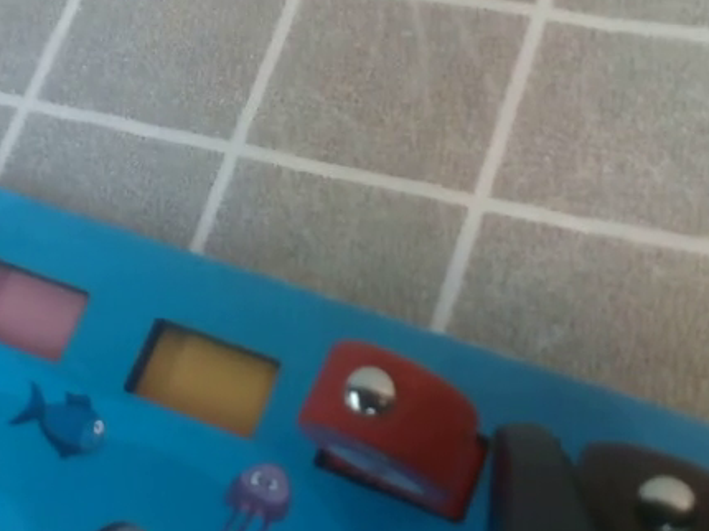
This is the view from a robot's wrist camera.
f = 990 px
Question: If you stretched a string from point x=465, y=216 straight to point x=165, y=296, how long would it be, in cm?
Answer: Approximately 5.5 cm.

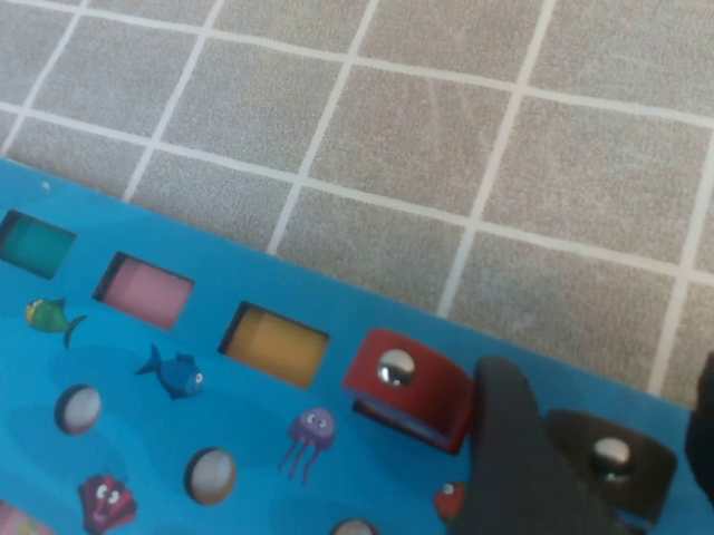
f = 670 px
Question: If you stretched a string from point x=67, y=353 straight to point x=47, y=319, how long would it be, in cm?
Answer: Approximately 1.2 cm.

